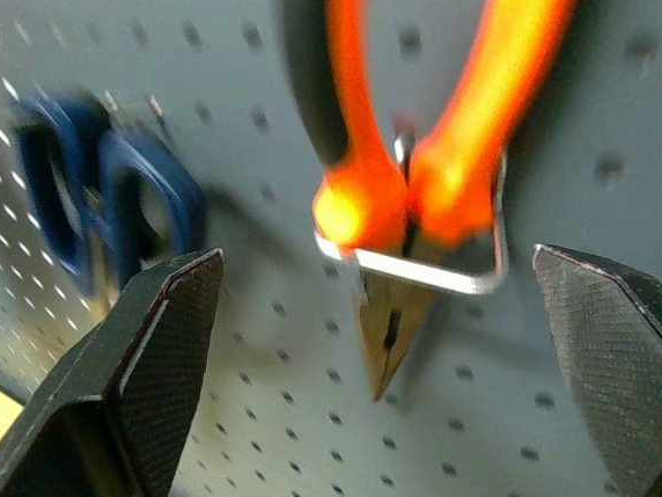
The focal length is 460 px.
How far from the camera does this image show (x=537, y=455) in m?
0.159

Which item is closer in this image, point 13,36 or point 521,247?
point 521,247

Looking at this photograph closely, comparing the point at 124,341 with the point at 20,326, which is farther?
the point at 20,326

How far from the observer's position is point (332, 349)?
181 mm

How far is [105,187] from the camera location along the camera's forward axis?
0.519 feet

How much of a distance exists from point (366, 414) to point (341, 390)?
1.4cm

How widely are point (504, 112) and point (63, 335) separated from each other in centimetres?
29.2

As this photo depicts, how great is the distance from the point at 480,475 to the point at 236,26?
18.2 cm

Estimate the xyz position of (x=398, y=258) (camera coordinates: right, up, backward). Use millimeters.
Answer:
(16, -2, -109)

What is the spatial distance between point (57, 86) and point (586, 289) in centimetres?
19.9

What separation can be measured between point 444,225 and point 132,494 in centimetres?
7.9

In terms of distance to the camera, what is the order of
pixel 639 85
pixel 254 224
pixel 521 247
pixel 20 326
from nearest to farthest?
pixel 639 85 → pixel 521 247 → pixel 254 224 → pixel 20 326

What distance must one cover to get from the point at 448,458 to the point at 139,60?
0.188 metres

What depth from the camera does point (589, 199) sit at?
0.112 m

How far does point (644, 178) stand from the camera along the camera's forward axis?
0.105 m

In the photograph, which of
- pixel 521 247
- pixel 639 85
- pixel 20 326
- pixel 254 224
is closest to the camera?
pixel 639 85

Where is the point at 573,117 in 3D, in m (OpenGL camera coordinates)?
(0.057, 0.031, -0.105)

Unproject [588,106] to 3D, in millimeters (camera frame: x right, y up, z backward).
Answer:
(59, 33, -102)

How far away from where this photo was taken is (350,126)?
0.262 ft

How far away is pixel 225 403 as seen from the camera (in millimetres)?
241

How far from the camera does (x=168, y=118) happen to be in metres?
0.160

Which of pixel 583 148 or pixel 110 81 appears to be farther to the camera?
pixel 110 81

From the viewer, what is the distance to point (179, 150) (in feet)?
0.537
